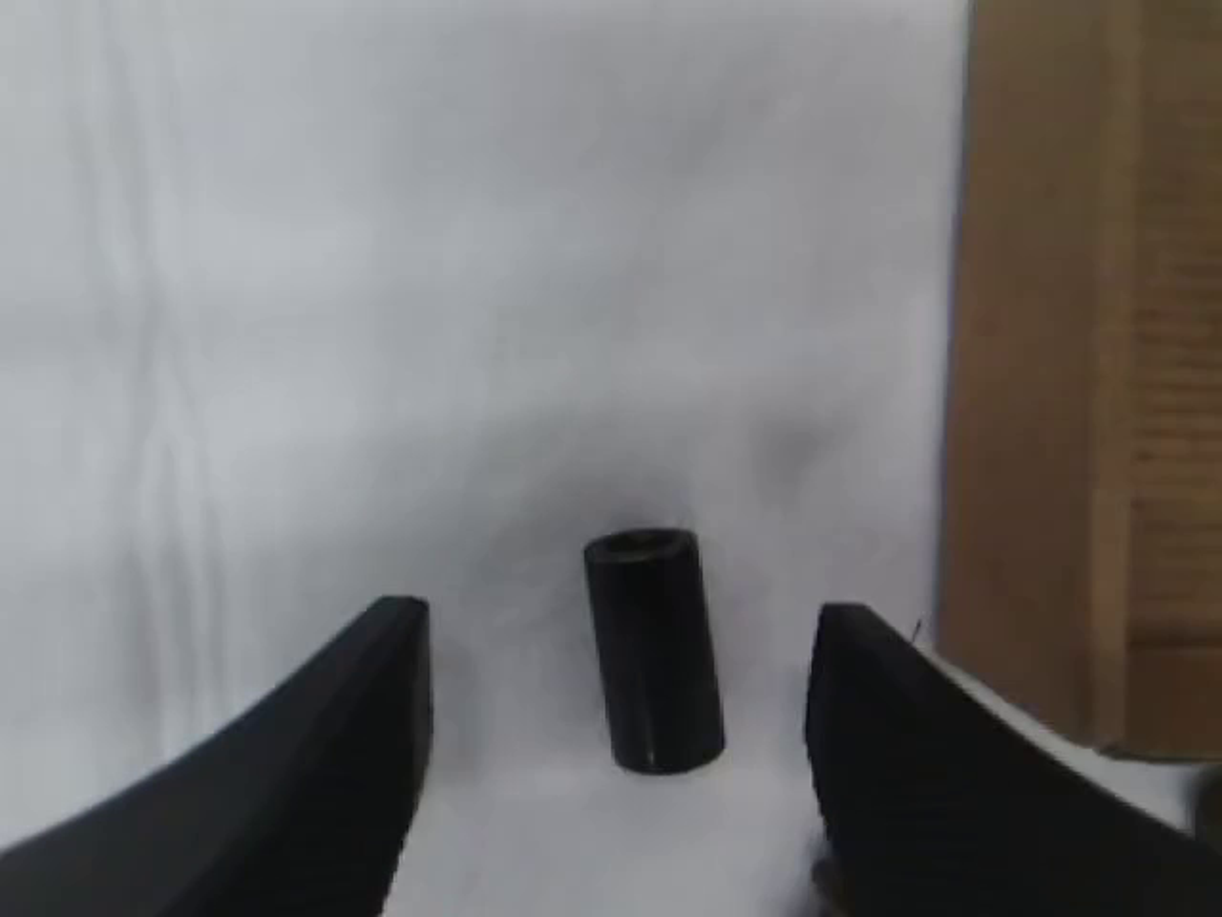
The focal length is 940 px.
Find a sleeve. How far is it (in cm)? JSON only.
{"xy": [653, 652], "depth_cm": 14.7}
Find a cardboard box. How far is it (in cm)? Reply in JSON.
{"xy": [1041, 383], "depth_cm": 13.5}
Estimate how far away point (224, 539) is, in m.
0.150
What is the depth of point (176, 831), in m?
0.070
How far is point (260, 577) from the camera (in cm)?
15.1
